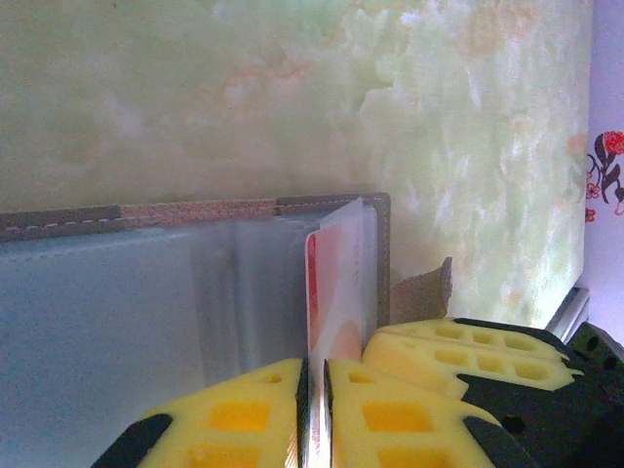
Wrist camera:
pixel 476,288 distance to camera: 9.3 in
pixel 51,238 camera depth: 2.9 in
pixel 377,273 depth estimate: 6.2 in
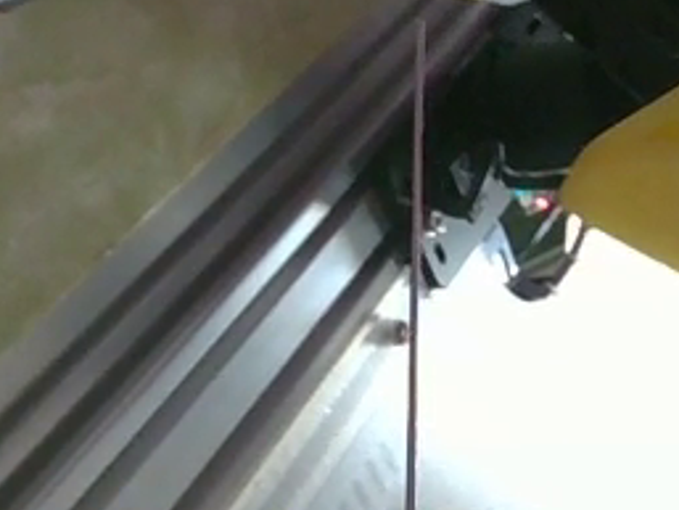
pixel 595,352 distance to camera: 23.6 in
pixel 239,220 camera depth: 14.9 in
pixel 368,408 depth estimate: 17.0 in
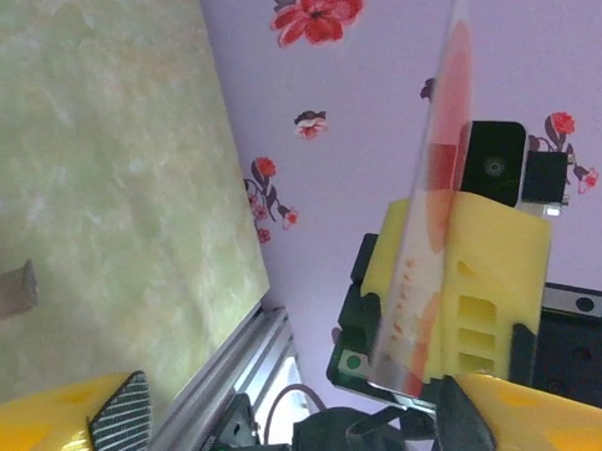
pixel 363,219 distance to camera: 25.6 in
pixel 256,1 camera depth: 24.5 in
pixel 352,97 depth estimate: 24.6 in
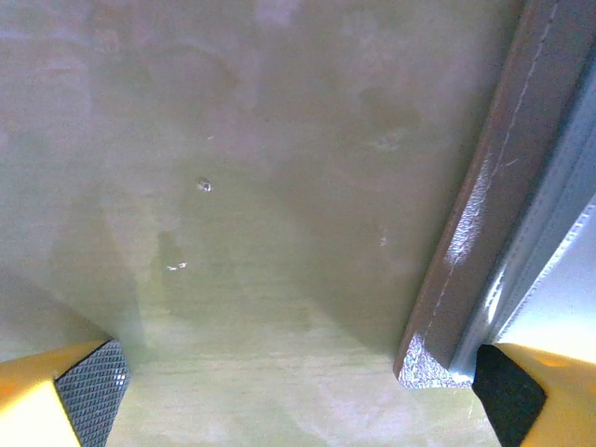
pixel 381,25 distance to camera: 2.6 in
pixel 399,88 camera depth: 2.7 in
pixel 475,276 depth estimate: 3.2 in
